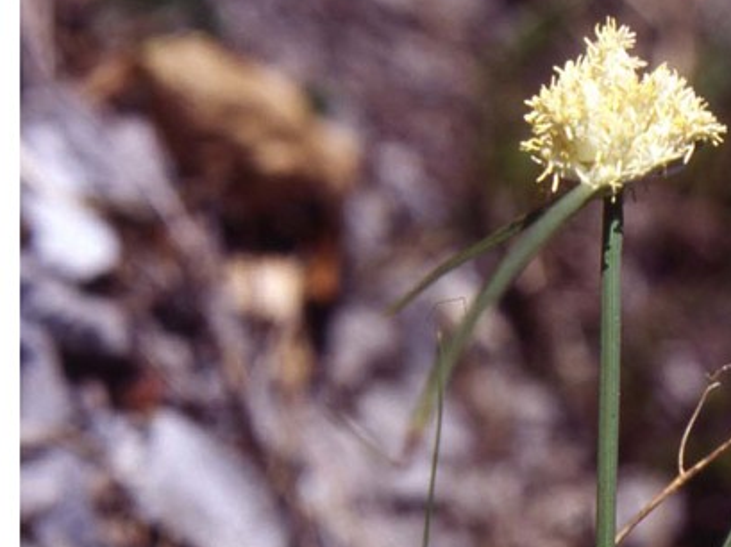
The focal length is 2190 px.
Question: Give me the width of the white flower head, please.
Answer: 0.021m.

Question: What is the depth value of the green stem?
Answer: 0.272m.

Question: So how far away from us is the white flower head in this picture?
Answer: 0.260m.

